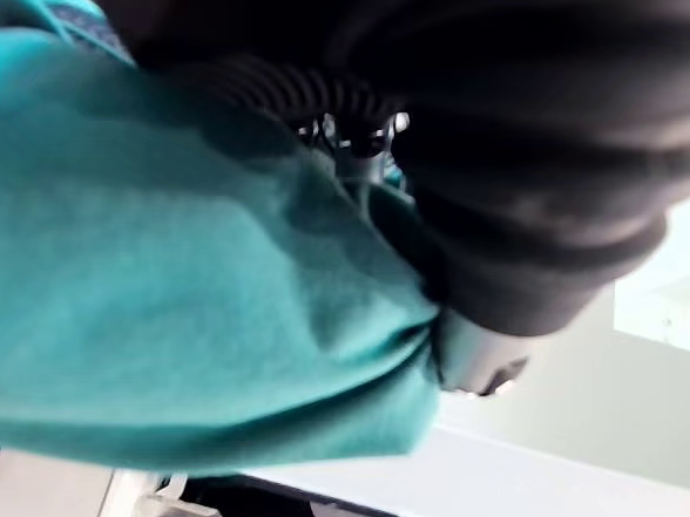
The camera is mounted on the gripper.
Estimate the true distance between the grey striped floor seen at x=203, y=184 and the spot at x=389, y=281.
I can't tell, because I don't see any grey striped floor.
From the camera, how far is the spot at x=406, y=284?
Its depth is about 72 mm.
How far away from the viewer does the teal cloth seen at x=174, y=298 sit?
Estimated at 68 mm.
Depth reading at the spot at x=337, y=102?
It's 78 mm away.
